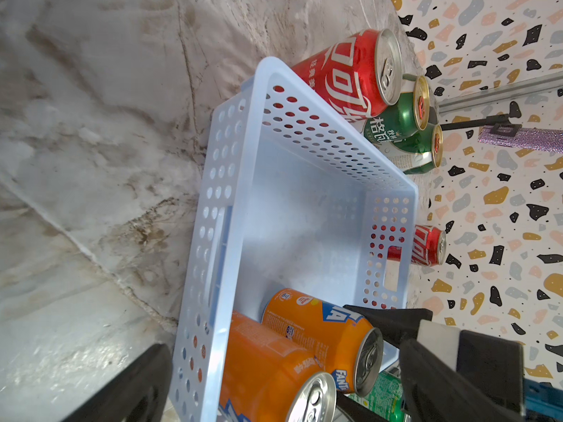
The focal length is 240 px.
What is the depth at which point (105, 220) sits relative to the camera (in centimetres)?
16.1

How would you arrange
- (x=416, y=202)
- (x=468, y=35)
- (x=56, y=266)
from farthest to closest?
(x=468, y=35) > (x=416, y=202) > (x=56, y=266)

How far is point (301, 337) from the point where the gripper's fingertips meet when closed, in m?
0.130

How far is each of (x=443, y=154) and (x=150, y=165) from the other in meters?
0.884

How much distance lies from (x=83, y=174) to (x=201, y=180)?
76mm

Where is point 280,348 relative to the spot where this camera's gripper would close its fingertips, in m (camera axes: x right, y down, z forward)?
(-0.002, 0.036, 0.068)

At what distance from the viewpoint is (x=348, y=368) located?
18.2 centimetres

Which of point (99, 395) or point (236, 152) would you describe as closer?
point (99, 395)

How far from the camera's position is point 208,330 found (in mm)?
139

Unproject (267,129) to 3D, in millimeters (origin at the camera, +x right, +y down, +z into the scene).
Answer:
(-14, -75, 236)

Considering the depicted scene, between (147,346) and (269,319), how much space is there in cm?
11.0

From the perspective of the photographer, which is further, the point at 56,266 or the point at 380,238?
the point at 380,238

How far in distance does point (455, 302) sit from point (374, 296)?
1.699 feet

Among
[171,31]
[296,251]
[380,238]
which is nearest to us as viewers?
[171,31]

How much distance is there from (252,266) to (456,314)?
764 mm

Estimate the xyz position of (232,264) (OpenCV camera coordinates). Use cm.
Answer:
(-2.9, 3.0, 13.8)

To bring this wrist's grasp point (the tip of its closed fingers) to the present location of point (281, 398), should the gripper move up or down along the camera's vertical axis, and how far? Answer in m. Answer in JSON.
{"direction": "down", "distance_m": 0.049}

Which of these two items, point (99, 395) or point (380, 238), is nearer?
point (99, 395)

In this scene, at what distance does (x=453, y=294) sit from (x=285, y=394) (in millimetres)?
798

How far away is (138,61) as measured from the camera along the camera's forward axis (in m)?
0.172

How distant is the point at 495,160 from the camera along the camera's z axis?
0.696 meters

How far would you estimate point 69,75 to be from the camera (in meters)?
0.147

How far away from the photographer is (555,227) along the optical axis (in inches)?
23.48

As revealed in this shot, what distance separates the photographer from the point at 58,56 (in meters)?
0.144

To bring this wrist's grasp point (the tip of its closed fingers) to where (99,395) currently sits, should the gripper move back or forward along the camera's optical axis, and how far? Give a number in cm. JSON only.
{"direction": "back", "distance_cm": 2.7}

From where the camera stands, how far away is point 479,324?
2.179 ft

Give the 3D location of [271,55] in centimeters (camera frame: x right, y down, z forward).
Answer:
(-1.0, -15.4, 25.6)
